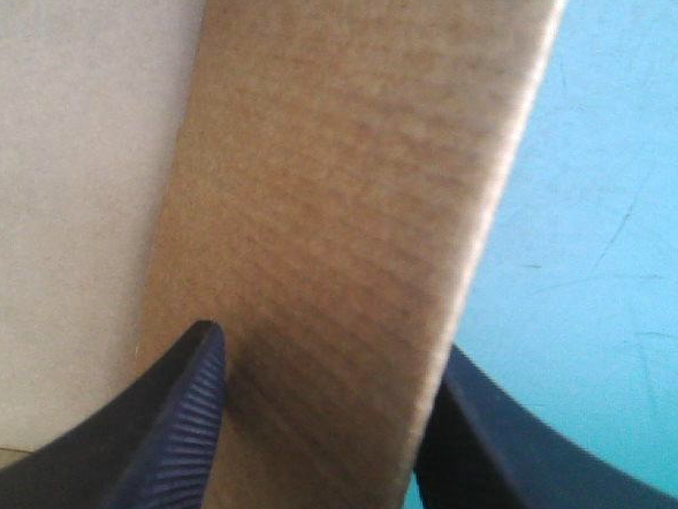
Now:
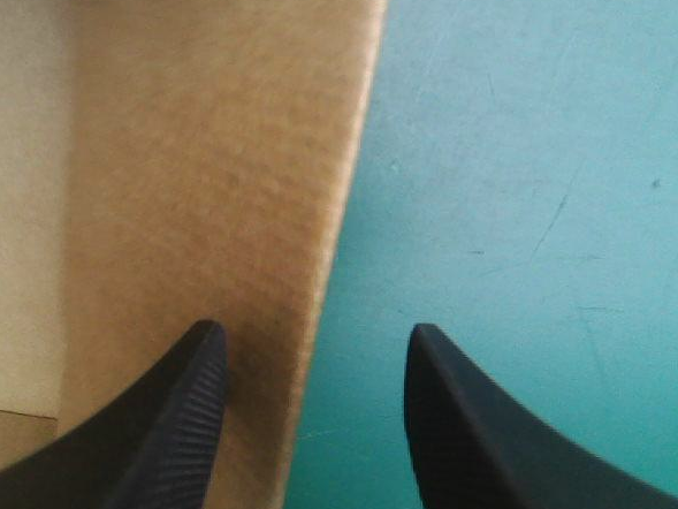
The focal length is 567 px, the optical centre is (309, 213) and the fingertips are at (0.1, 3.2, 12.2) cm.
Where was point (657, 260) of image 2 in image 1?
out of view
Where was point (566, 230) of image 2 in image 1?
[629, 245]
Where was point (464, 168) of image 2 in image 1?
[527, 170]
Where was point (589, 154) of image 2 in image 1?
[660, 161]
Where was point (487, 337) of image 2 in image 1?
[537, 363]
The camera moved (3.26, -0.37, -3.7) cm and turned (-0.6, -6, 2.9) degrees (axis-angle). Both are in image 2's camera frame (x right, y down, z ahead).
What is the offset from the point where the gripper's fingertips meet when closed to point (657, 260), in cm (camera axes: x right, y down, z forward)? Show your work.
Same point in image 1: out of view, so can't triangulate
Depth by eye: about 22.9 cm
Right of the camera: about 13.9 cm
Down from the camera: about 1.9 cm
From the fingertips = (right, down, depth) - fingertips = (13.9, 1.9, 22.9) - (0.1, 3.2, 12.2) = (13.8, -1.3, 10.7) cm
Between the fingers? no
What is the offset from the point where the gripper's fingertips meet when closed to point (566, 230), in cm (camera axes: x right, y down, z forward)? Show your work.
Same point in image 1: (629, 245)
Lens distortion: small
Without the rotation = (629, 245) rotated by (0.6, 6, -2.9) degrees = (714, 222)
Parallax in x = 714 - 566 = 148 px
Pixels from centre = 714 - 309 = 405 px
Depth = (focal length * move right - pixels from centre * move ahead) / parallax = (567 * 3.26 - 405 * (-3.7)) / 148 = (1848.42 - (-1498.5)) / 148 = 3346.92 / 148 = 22.6 cm
Right of the camera = (x - centre x) * depth / focal length = (566 - 309) * 22.6 / 567 = 10.2 cm
Down from the camera = (y - centre y) * depth / focal length = (230 - 213) * 22.6 / 567 = 0.7 cm
From the fingertips = (right, down, depth) - fingertips = (10.2, 0.7, 22.6) - (0.1, 3.2, 12.2) = (10.1, -2.5, 10.4) cm
Between the fingers? no
